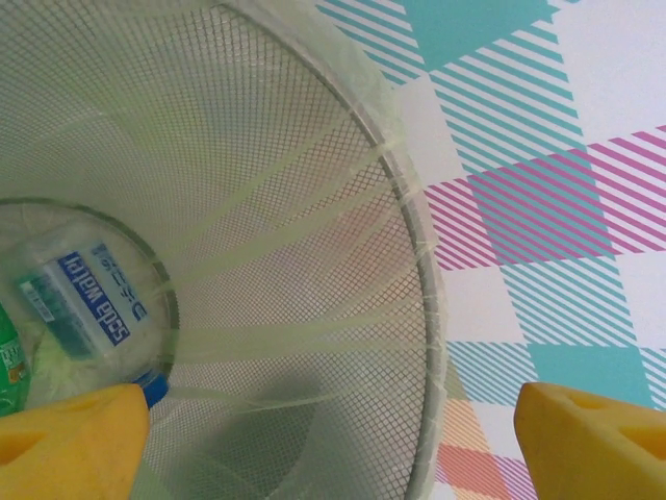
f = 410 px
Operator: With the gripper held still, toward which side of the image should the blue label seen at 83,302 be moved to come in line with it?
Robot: right
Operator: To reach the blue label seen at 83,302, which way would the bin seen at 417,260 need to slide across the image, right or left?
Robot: left
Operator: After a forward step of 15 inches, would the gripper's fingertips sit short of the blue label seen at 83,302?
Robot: no
